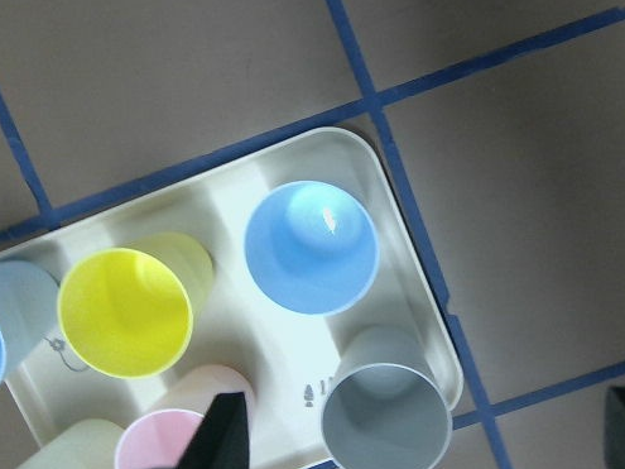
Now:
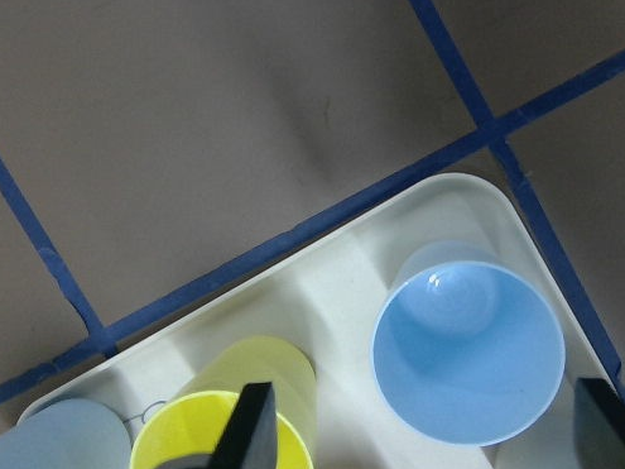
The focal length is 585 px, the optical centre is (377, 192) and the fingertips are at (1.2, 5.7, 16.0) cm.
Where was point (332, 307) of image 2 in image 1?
[233, 218]
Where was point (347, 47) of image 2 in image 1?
[270, 19]
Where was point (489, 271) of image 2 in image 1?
[353, 206]
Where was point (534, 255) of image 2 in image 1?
[390, 202]
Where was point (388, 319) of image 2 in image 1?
[269, 226]
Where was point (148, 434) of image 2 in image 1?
[72, 280]
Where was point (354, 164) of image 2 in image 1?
[264, 110]
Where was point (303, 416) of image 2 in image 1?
[196, 292]
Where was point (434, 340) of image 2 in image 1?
[304, 248]
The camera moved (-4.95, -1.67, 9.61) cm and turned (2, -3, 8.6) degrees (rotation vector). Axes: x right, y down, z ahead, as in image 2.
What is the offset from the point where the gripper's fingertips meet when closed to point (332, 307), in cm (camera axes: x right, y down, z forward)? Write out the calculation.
Same point in image 1: (233, 218)
Lens distortion: small
Corrected for the turn = (233, 218) rotated by (-2, 3, -8.6) degrees = (272, 257)
Disparity in x = 272 − 332 = -60 px
Pixels from centre = 272 − 377 = -105 px
Depth = (focal length × move right − pixels from centre × move ahead) / disparity = (585 × (-4.95) − (-105) × 9.61) / (-60) = (-2895.75 − (-1009.05)) / (-60) = -1886.7 / (-60) = 31.4 cm
Right of the camera = (x − centre x) × depth / focal length = (332 − 377) × 31.4 / 585 = -2.4 cm
Down from the camera = (y − centre y) × depth / focal length = (307 − 192) × 31.4 / 585 = 6.2 cm
From the fingertips = (right, down, depth) − fingertips = (-2.4, 6.2, 31.4) − (1.2, 5.7, 16.0) = (-3.6, 0.5, 15.4) cm
Would closing now pinch that exact spot? no
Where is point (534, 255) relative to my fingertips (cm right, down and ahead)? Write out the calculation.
Same point in image 1: (390, 202)
Lens distortion: small
Corrected for the turn = (390, 202) rotated by (-2, 3, -8.6) degrees = (424, 218)
Disparity in x = 424 − 534 = -110 px
Pixels from centre = 424 − 377 = 47 px
Depth = (focal length × move right − pixels from centre × move ahead) / disparity = (585 × (-4.95) − 47 × 9.61) / (-110) = (-2895.75 − 451.67) / (-110) = -3347.42 / (-110) = 30.4 cm
Right of the camera = (x − centre x) × depth / focal length = (534 − 377) × 30.4 / 585 = 8.2 cm
Down from the camera = (y − centre y) × depth / focal length = (255 − 192) × 30.4 / 585 = 3.3 cm
From the fingertips = (right, down, depth) − fingertips = (8.2, 3.3, 30.4) − (1.2, 5.7, 16.0) = (7.0, -2.4, 14.4) cm
Would closing now pinch that exact spot? no
